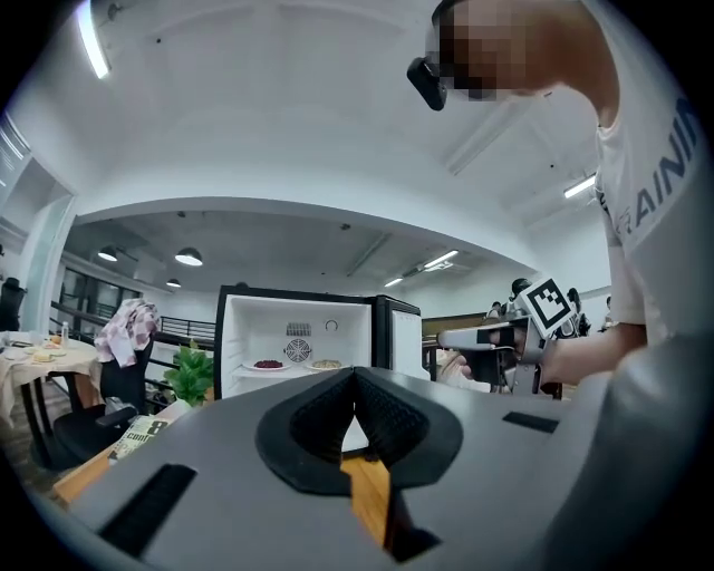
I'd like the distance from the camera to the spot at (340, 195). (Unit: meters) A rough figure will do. 1.4 m
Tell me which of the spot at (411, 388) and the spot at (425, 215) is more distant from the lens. the spot at (425, 215)
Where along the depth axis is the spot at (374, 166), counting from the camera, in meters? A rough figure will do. 1.7 m
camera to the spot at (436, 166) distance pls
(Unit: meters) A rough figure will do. 2.0 m
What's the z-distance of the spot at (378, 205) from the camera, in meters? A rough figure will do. 1.5 m
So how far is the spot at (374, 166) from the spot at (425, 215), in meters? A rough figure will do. 0.8 m
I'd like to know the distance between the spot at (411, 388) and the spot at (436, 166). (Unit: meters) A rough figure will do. 2.9 m
